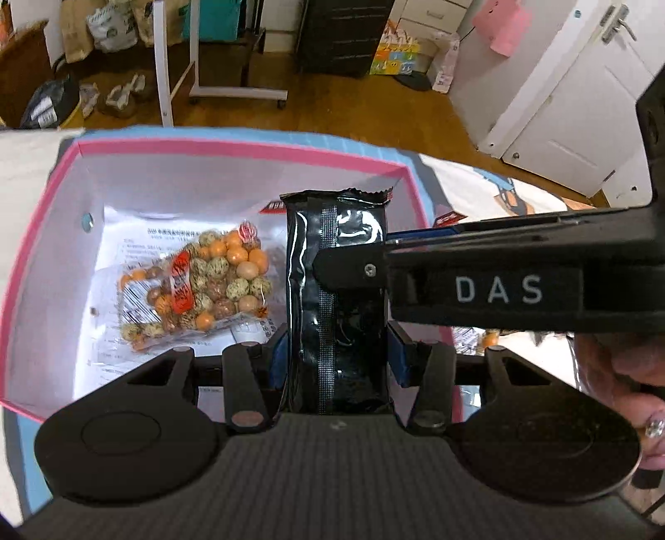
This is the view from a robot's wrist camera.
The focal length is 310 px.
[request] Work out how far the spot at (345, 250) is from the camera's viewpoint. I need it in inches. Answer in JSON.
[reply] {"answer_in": 4.9}
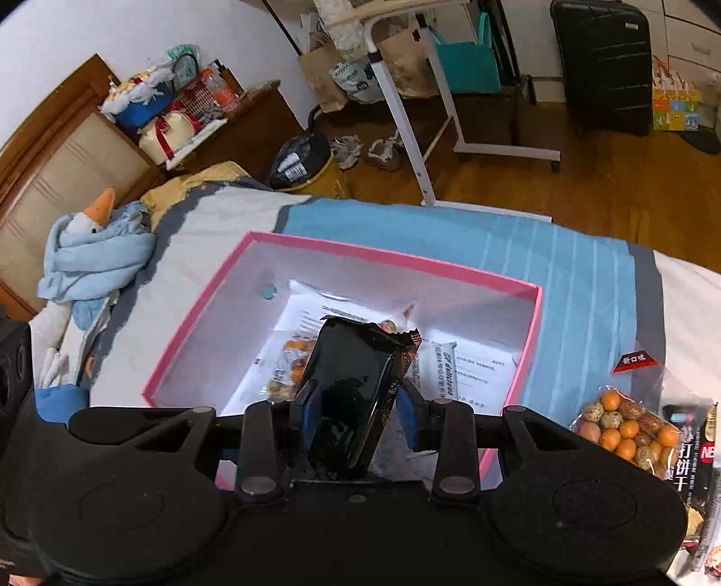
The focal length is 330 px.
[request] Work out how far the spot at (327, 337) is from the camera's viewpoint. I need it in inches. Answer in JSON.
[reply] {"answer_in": 6.4}
